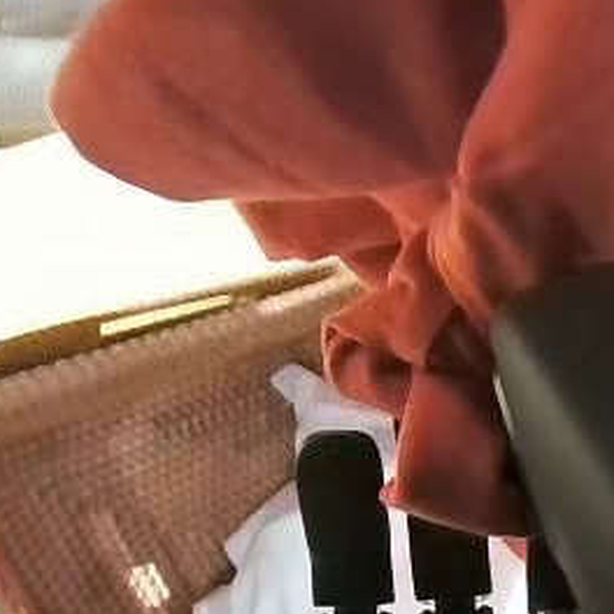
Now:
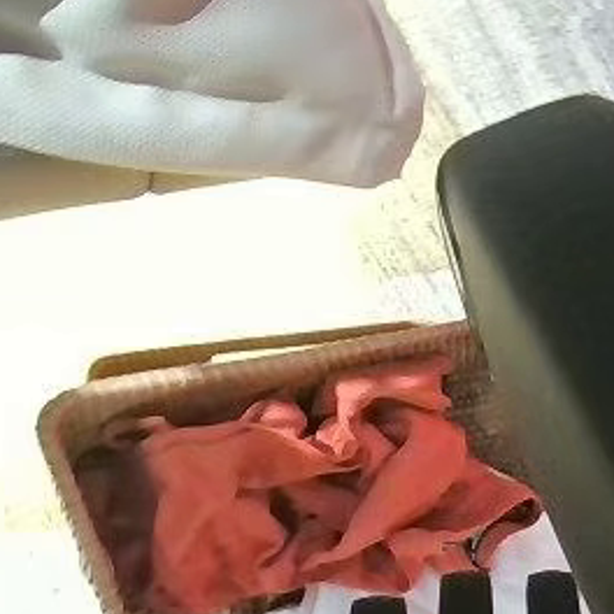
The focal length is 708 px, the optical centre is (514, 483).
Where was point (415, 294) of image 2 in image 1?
hidden
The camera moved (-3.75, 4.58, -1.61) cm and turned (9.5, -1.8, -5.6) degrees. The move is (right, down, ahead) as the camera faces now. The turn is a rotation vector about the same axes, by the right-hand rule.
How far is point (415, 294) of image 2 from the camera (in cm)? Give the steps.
In image 1: hidden, so can't triangulate
Depth ≈ 90.8 cm
